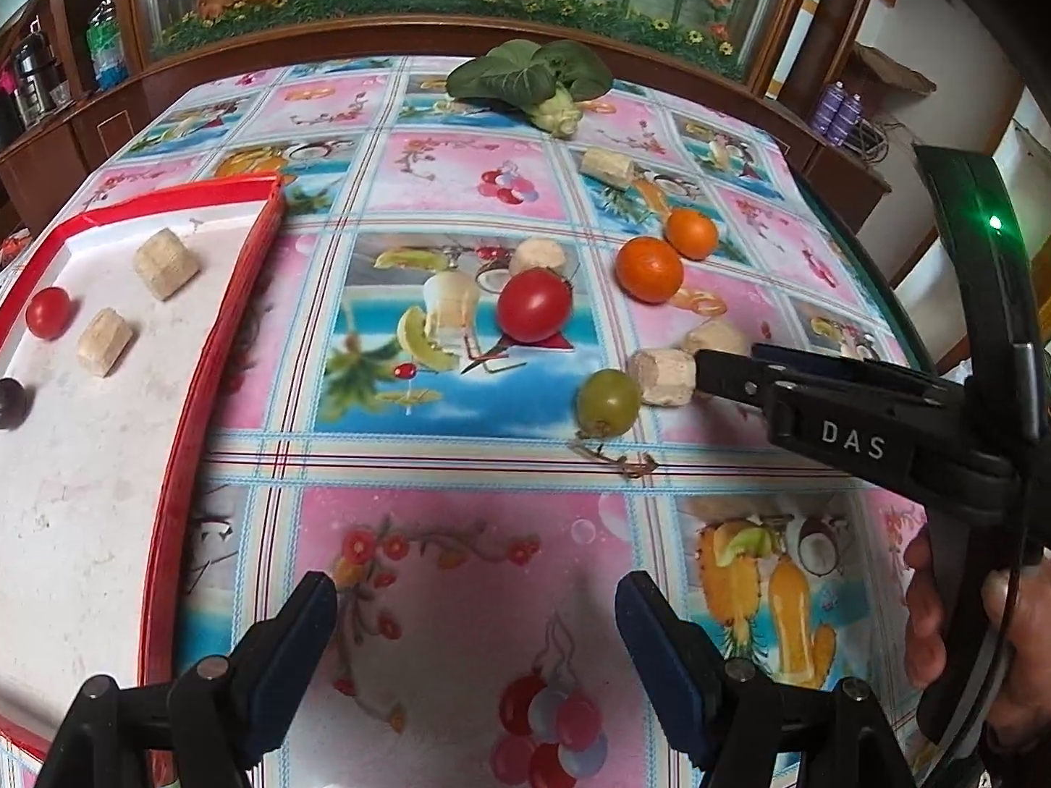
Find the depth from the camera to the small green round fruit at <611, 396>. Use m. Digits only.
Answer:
0.157
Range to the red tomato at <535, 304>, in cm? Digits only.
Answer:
17.0
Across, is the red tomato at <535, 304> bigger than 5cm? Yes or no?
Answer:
no
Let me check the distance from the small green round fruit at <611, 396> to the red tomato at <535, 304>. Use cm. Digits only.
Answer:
4.8
